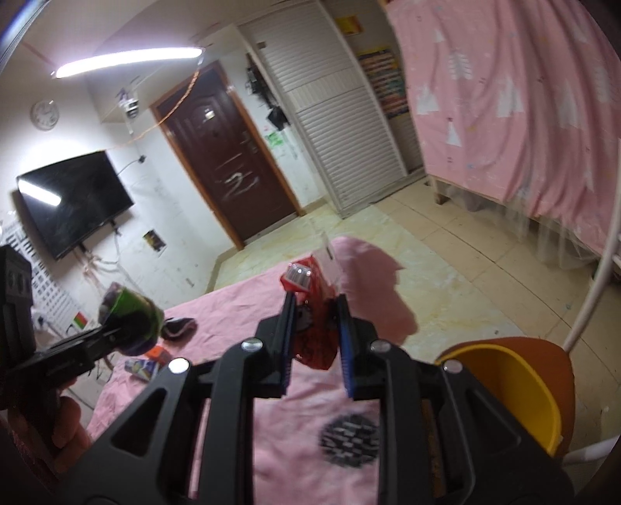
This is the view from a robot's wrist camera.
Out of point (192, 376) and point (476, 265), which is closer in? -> point (192, 376)
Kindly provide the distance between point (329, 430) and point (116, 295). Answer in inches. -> about 7.9 in
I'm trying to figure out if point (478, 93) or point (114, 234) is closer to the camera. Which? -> point (478, 93)
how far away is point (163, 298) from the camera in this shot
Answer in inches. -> about 59.1 in
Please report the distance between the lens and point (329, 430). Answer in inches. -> about 5.8 in
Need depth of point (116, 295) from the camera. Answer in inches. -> about 5.4 in
